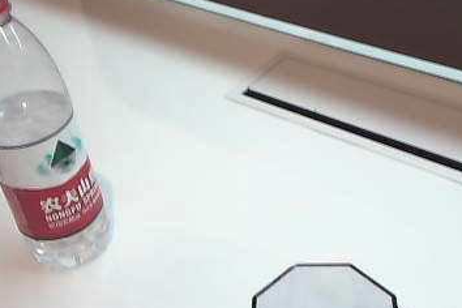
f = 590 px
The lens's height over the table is thirty-six centimetres.
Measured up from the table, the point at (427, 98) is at zero centimetres.
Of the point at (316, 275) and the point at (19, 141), the point at (19, 141) is higher.
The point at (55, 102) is fourteen centimetres above the table.
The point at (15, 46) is nineteen centimetres above the table.
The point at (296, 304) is eight centimetres above the table.
